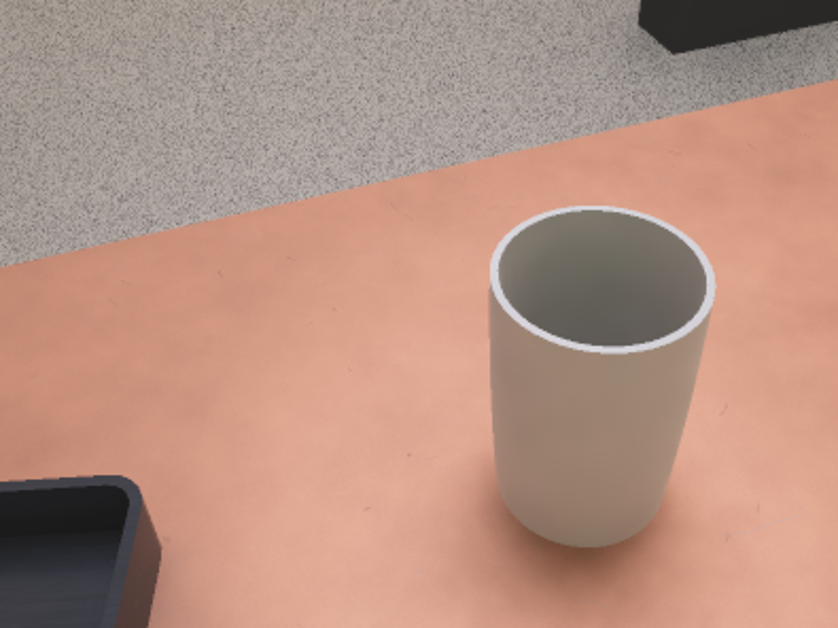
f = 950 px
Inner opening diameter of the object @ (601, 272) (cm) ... 6
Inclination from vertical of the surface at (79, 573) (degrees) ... 90
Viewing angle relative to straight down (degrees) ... 47
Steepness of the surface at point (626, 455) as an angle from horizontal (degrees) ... 88
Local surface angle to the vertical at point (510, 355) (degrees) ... 0
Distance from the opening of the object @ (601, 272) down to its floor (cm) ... 10
